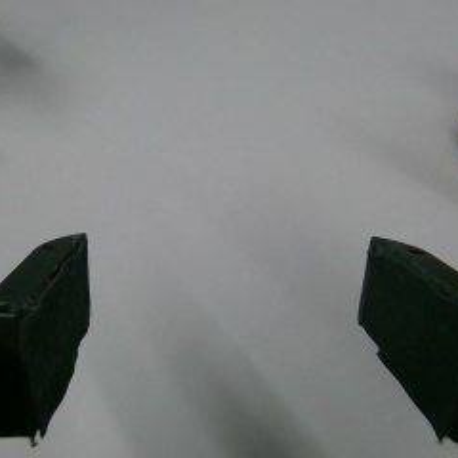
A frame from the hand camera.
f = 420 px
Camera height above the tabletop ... 5.7 inches
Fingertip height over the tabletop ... 2.2 inches
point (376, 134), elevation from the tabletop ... 0.0 inches
